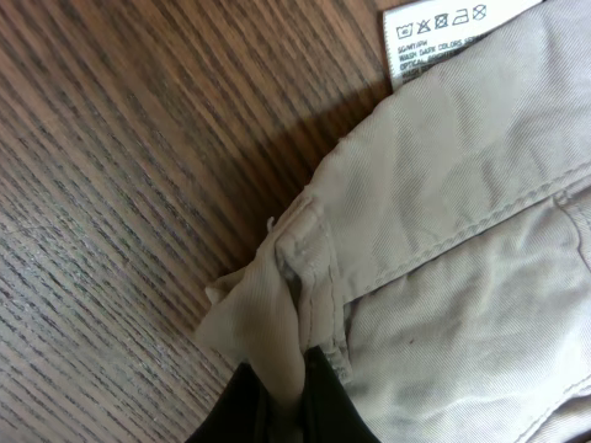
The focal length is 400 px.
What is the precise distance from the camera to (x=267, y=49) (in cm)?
8.7

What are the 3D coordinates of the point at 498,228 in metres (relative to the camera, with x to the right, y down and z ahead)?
(0.052, 0.002, 0.104)

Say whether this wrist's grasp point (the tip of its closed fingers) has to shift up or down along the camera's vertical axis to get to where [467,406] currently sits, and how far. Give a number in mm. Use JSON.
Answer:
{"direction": "down", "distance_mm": 19}

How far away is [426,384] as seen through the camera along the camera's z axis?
0.110 metres

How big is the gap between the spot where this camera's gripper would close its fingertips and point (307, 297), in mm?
17

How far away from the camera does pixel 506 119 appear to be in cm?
9.8

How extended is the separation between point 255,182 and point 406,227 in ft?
0.129

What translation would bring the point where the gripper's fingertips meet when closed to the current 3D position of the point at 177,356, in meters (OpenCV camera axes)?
(-0.027, 0.001, 0.007)

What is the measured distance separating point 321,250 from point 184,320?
39 mm

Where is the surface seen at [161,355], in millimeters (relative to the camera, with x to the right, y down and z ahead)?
(-34, 34, 102)

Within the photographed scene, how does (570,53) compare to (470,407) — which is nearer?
(570,53)

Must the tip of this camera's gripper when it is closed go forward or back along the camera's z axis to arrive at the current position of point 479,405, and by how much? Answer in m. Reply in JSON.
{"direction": "forward", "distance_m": 0.021}

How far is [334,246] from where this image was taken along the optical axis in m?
0.098

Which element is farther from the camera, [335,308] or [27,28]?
[335,308]

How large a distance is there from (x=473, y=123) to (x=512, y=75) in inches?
0.55

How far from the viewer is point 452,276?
0.345ft

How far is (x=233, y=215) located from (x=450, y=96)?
58mm

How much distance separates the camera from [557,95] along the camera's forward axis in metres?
0.097

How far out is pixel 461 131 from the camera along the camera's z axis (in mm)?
96

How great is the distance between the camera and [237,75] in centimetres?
8.7

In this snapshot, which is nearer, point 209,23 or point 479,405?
point 209,23

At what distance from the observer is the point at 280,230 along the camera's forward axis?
0.307 ft

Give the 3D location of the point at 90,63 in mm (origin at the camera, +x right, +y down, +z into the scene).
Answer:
(-43, -33, 82)

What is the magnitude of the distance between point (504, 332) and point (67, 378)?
117 millimetres

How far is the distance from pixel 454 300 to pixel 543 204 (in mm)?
34
